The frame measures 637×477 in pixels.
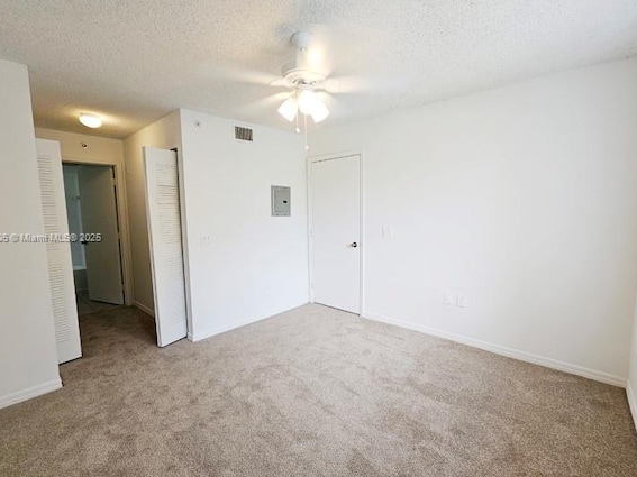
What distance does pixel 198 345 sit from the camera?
3.26 meters

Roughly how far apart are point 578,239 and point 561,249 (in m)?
0.13

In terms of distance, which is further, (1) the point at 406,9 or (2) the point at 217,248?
(2) the point at 217,248

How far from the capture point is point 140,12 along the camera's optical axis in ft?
5.46

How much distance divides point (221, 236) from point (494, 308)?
292 cm

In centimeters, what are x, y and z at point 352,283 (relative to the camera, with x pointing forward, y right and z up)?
(412, 44, -59)

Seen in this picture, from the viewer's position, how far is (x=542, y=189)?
2.62 meters

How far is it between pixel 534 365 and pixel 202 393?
279 cm

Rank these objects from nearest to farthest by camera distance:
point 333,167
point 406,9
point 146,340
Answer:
point 406,9, point 146,340, point 333,167

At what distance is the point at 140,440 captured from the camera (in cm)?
190

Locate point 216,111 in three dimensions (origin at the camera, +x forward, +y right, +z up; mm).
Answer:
(3304, -1087, 1348)

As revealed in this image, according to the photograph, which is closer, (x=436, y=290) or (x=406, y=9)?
(x=406, y=9)

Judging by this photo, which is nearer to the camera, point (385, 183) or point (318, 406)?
point (318, 406)

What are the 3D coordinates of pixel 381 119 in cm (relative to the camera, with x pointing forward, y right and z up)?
(360, 72, 137)

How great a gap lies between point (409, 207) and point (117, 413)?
3155 millimetres

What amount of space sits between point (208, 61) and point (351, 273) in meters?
2.84

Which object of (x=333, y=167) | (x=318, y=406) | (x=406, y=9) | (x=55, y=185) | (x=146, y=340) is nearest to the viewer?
(x=406, y=9)

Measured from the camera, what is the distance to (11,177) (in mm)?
2224

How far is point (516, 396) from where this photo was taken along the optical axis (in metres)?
2.30

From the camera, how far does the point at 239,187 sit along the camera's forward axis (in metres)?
3.70

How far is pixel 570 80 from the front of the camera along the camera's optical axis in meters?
2.44

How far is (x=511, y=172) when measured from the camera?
9.08 feet

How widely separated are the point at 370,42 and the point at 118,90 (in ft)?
7.15
